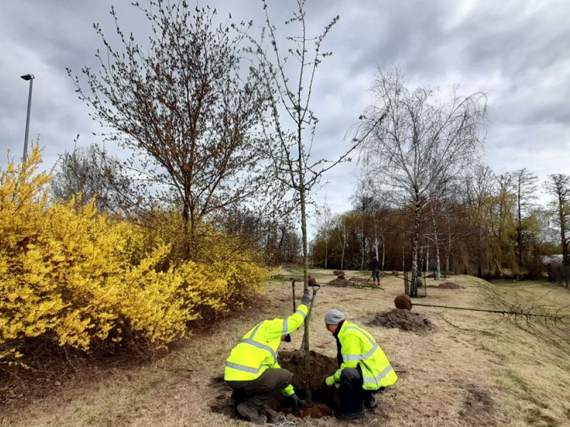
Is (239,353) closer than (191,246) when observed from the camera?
Yes

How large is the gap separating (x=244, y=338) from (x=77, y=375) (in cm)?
243

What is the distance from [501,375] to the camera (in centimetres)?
482

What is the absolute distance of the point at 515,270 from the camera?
26470 millimetres

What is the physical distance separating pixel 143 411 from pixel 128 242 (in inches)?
150

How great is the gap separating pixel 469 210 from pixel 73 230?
27.0 m

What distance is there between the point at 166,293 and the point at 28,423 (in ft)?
6.41

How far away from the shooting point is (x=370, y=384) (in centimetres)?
353

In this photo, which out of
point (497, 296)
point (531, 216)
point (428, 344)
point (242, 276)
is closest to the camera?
point (428, 344)

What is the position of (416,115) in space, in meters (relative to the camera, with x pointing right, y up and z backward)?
(4.59, 3.42, -11.63)

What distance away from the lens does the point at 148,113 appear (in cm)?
649

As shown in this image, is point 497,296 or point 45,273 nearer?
point 45,273

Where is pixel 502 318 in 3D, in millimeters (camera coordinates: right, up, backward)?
(5832, -2818, -8827)

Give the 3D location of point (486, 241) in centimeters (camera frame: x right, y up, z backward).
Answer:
(1631, -227, -2661)

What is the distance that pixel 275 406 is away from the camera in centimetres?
413

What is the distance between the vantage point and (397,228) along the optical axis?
49.0 ft

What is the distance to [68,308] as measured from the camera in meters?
4.36

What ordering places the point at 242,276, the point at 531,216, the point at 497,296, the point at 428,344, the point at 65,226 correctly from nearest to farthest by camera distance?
the point at 65,226 → the point at 428,344 → the point at 242,276 → the point at 497,296 → the point at 531,216

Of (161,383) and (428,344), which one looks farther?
(428,344)

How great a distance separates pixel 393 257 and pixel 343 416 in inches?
1362

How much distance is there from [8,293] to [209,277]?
3580 mm

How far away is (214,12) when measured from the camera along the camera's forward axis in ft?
21.3

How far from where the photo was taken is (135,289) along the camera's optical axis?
459cm
